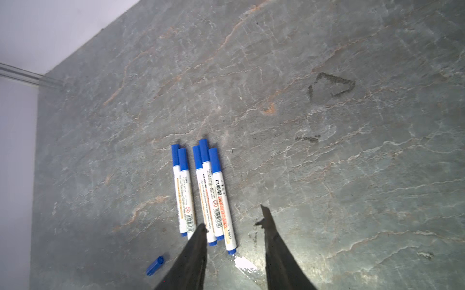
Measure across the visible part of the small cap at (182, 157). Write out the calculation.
Real size ≈ 3.3 cm
Edge pixels: (181, 148), (184, 169)
Size in pixels = √((184 − 181)² + (169 − 148)²) = 21 px
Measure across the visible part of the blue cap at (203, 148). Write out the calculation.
Real size ≈ 3.3 cm
Edge pixels: (202, 139), (206, 161)
Size in pixels = √((206 − 202)² + (161 − 139)²) = 22 px
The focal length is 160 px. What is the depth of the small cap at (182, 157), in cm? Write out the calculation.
Distance = focal length × real size ÷ size in pixels = 160 × 3.3 ÷ 21 = 25.1 cm
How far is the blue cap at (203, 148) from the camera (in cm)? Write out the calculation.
Distance = focal length × real size ÷ size in pixels = 160 × 3.3 ÷ 22 = 24.0 cm
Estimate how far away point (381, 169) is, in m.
0.169
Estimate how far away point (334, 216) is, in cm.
18.3
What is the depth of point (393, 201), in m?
0.164
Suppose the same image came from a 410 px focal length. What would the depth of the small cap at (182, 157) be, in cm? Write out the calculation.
Distance = focal length × real size ÷ size in pixels = 410 × 3.3 ÷ 21 = 64.4 cm
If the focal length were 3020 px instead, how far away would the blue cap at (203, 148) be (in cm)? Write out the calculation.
Distance = focal length × real size ÷ size in pixels = 3020 × 3.3 ÷ 22 = 453.0 cm
